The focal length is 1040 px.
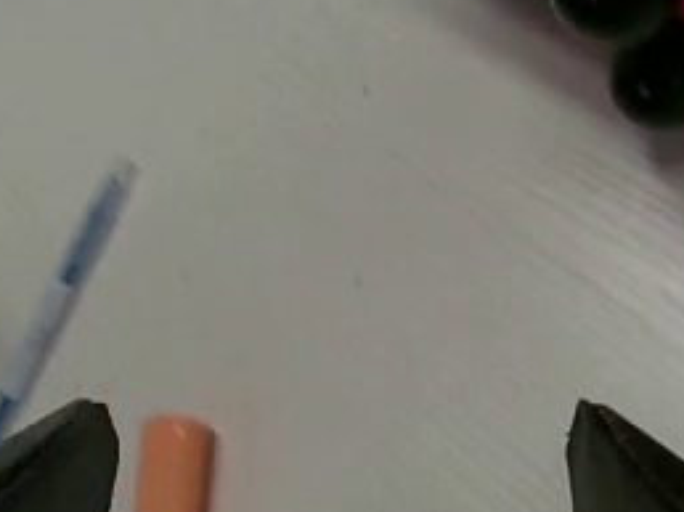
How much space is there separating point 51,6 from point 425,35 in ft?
0.582

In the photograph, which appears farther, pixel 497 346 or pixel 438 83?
pixel 438 83

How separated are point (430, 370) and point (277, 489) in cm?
6.8

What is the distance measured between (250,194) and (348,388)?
0.082m

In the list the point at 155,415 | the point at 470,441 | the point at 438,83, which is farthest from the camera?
the point at 155,415

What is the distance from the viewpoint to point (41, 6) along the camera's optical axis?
1.476 feet

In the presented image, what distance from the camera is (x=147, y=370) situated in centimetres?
38.3

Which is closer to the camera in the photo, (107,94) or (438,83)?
(438,83)

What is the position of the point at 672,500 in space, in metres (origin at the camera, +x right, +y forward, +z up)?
(0.034, 0.103, -0.025)

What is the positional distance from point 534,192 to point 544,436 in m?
0.077

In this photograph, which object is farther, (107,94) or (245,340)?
(107,94)

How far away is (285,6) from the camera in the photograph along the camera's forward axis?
0.389 metres

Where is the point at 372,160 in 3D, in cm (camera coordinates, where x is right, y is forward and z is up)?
(1.1, 35.8, 3.2)

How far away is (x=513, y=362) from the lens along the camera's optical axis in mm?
319

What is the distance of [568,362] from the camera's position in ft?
1.020

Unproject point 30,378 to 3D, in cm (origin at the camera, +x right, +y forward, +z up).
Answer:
(-12.1, 40.9, -4.8)

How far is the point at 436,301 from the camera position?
335 mm

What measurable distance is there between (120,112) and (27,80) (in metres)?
0.056

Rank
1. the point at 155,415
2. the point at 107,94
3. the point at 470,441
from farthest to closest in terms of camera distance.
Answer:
the point at 107,94 → the point at 155,415 → the point at 470,441

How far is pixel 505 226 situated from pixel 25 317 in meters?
0.201

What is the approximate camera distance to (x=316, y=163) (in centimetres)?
36.8

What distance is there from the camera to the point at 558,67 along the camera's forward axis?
0.333m

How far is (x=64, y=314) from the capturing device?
1.337 ft
